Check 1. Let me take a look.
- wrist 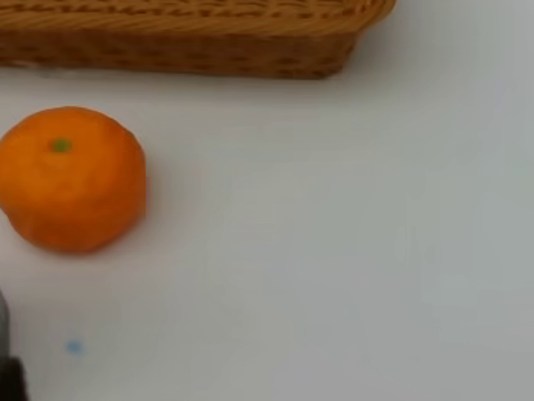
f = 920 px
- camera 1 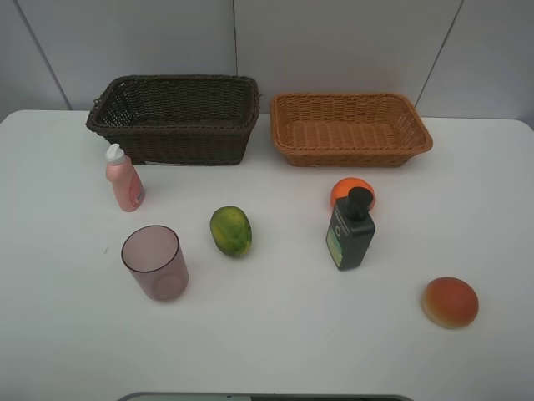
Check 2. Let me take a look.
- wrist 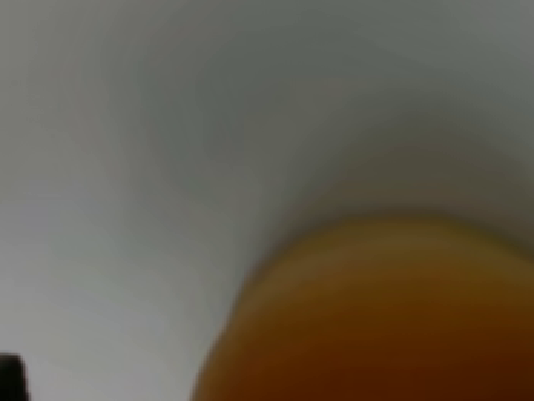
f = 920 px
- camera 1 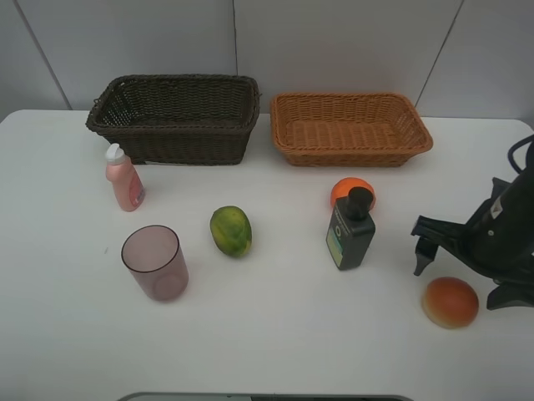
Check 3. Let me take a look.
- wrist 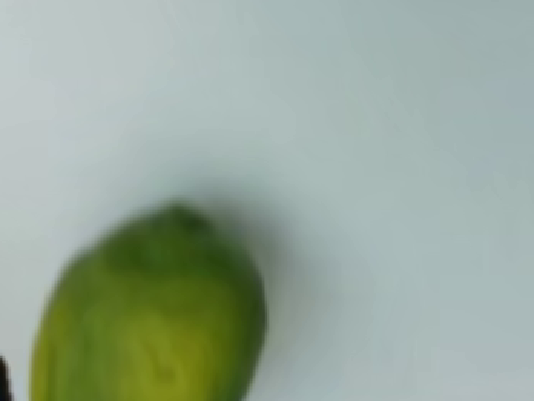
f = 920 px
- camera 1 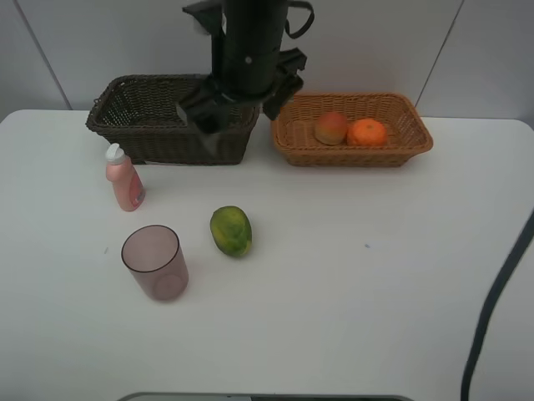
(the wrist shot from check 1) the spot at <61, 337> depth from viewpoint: 44.7 cm
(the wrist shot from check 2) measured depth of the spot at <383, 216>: 15.1 cm
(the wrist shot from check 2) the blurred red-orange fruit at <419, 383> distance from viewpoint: 12.3 cm
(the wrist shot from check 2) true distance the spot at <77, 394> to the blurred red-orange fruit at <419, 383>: 7.0 cm
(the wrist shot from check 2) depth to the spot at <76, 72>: 14.7 cm
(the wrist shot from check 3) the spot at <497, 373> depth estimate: 30.2 cm
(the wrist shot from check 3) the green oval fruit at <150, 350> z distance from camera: 23.5 cm
